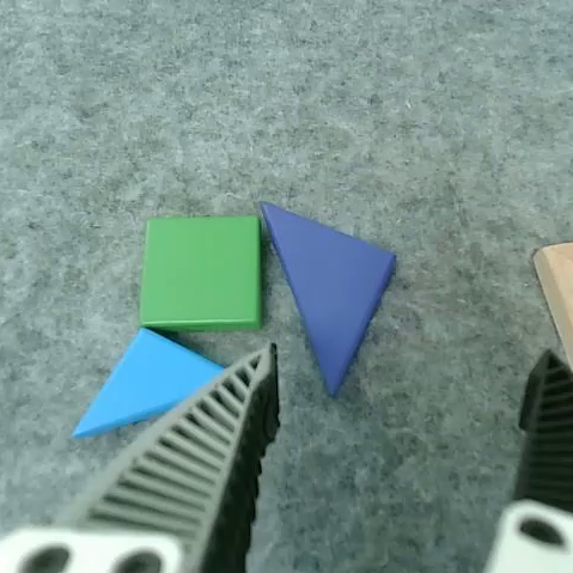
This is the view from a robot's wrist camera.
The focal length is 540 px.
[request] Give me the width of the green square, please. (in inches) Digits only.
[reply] 1.4
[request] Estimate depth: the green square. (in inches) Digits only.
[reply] 6.3
